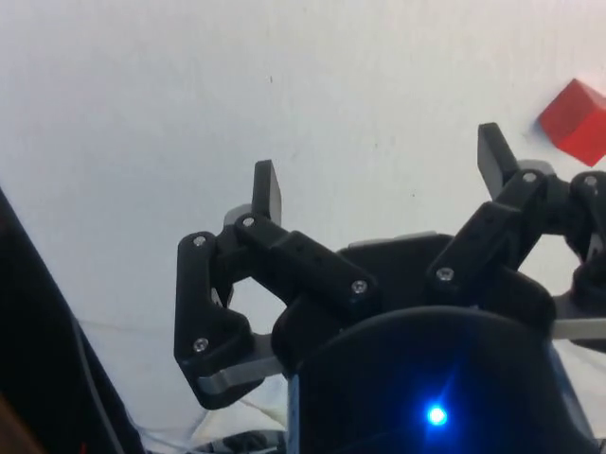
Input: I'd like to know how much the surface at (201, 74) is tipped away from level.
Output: Around 0 deg
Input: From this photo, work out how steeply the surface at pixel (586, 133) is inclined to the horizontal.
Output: Around 7 deg
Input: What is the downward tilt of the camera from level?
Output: Around 48 deg
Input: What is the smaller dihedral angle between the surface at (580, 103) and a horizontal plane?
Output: Around 90 deg
